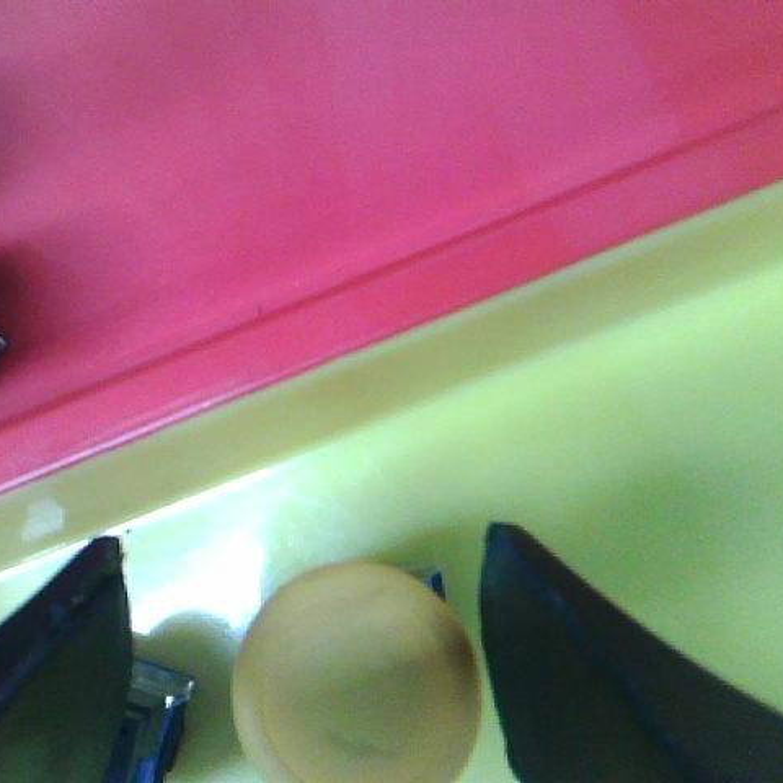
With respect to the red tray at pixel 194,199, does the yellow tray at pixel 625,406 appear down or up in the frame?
down
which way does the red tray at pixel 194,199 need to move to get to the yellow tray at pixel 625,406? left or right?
right
